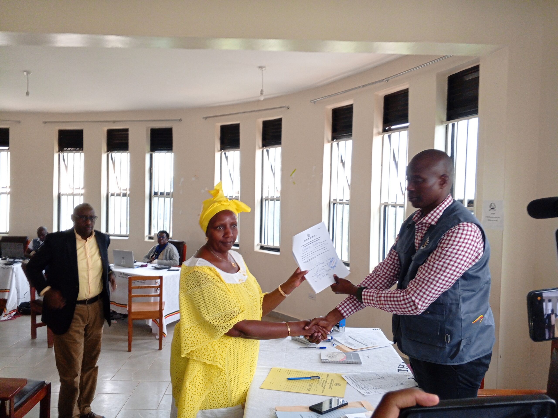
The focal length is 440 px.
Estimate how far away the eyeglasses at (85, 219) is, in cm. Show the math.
Endpoints: (76, 217), (97, 217)
Real size ≈ 15.9 cm
Size in pixels = 97 − 76 = 21 px
Depth = focal length × real size ÷ size in pixels = 440 × 15.9 ÷ 21 = 333.1 cm
